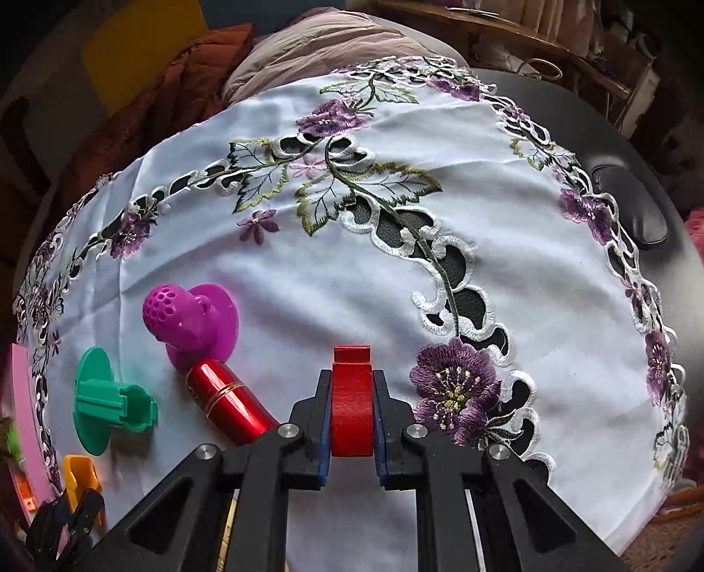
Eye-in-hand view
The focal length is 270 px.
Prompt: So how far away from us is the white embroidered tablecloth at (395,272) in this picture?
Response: 0.143 meters.

